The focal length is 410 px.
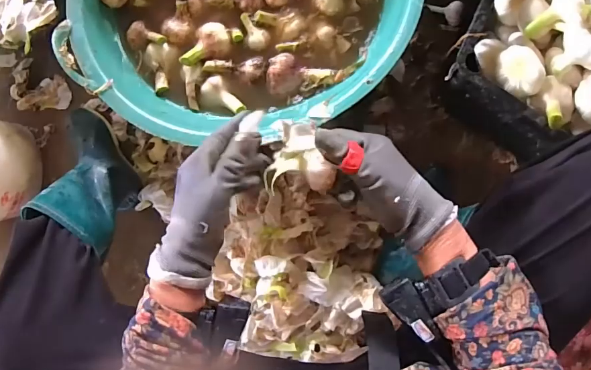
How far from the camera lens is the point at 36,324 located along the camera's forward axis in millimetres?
358

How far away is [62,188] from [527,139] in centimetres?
69.1

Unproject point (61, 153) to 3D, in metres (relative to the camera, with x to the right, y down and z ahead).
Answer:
(-0.473, -0.067, 0.737)

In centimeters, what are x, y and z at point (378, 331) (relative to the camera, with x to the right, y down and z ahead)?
(9.0, 15.4, 41.3)

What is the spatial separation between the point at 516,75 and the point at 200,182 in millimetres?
380

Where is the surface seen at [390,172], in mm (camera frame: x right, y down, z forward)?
(82, -11, 347)

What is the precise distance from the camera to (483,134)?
25.23 inches

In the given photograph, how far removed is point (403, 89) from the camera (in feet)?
2.117

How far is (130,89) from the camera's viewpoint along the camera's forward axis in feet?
1.901

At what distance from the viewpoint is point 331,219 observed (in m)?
0.616

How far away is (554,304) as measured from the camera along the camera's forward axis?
317mm

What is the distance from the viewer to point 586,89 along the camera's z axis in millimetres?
405

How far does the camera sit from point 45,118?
0.737 m

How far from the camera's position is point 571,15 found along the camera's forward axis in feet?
1.282
